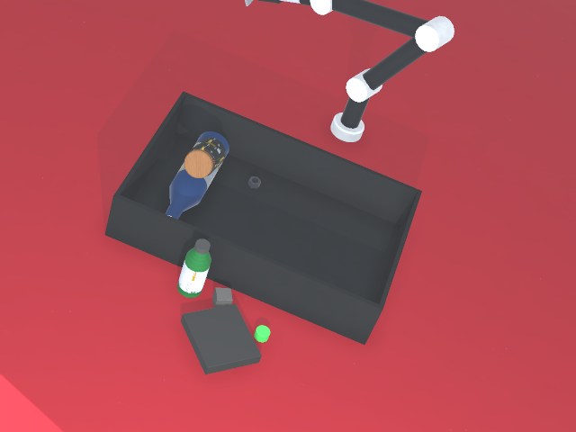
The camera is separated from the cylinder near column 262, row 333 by 2.2 metres.
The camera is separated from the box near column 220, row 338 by 2.2 metres.
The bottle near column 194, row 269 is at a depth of 2.2 metres.
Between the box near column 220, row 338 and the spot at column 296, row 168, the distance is 0.5 metres.
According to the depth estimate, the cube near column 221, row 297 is 2.2 metres from the camera.
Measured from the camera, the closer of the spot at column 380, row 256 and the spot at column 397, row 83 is the spot at column 380, row 256.
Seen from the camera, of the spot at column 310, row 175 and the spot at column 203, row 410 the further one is the spot at column 310, row 175.
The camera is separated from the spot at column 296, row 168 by 2.6 metres.
